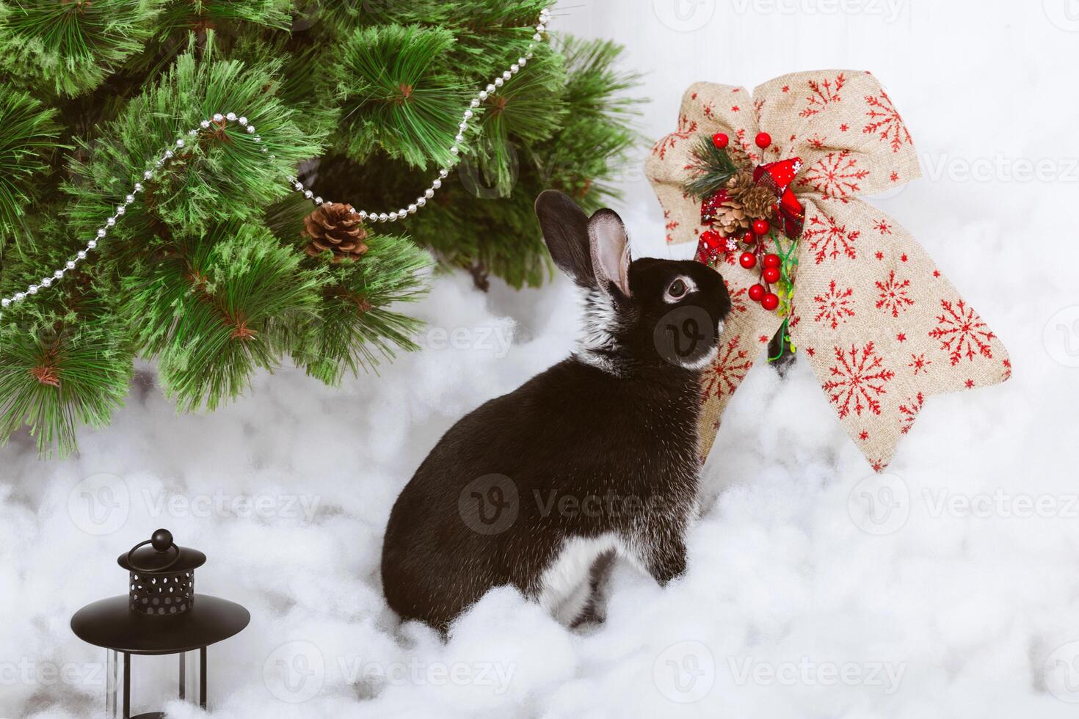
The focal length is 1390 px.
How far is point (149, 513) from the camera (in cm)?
90.1
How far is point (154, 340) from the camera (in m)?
0.783
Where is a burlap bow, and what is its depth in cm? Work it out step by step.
Pixel: (840, 254)
Endpoints: (743, 89), (912, 422)
Span in the image = √((912 − 743)² + (422 − 89)²) = 373 px
True span ≈ 22.0 cm
Depth = focal length × true span ÷ span in the image = 1390 × 22.0 ÷ 373 = 82.0 cm
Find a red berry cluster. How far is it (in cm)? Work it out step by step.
Pixel: (752, 241)
Endpoints: (724, 133), (767, 309)
Span in the image = √((767 − 724)² + (309 − 133)²) = 181 px
True span ≈ 11.0 cm
Depth = focal length × true span ÷ span in the image = 1390 × 11.0 ÷ 181 = 84.5 cm
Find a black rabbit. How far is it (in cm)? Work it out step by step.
Pixel: (569, 443)
Endpoints: (443, 631), (690, 262)
Span in the image = √((690 − 443)² + (631 − 262)²) = 444 px
True span ≈ 25.6 cm
Depth = focal length × true span ÷ span in the image = 1390 × 25.6 ÷ 444 = 80.1 cm
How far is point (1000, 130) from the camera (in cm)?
87.9
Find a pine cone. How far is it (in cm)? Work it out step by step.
Pixel: (335, 232)
Endpoints: (303, 218), (366, 246)
Span in the image = √((366 − 303)² + (246 − 218)²) = 69 px
True span ≈ 4.1 cm
Depth = focal length × true span ÷ span in the image = 1390 × 4.1 ÷ 69 = 82.6 cm
